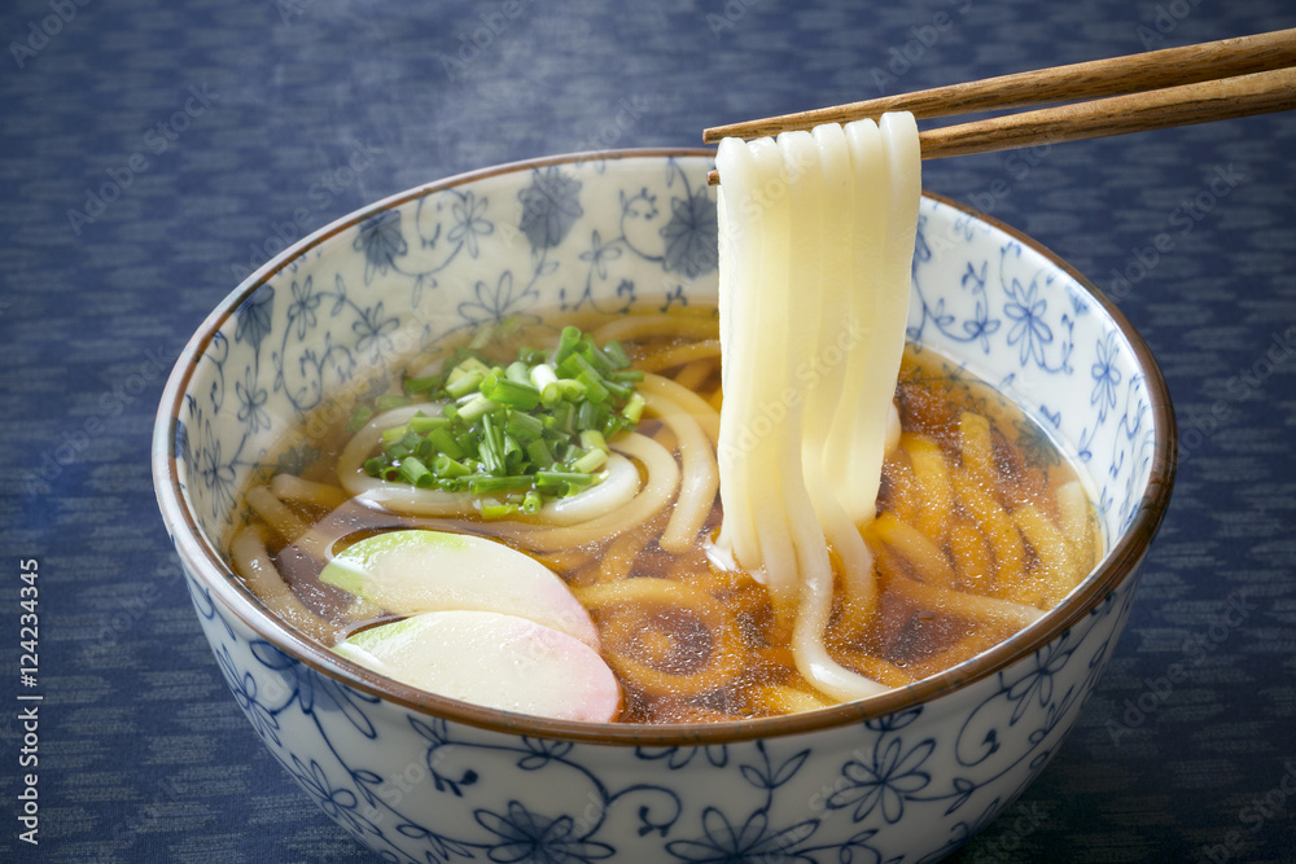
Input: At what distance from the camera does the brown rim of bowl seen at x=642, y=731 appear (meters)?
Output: 0.300 meters
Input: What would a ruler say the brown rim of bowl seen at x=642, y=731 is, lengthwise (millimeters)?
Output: 164 millimeters
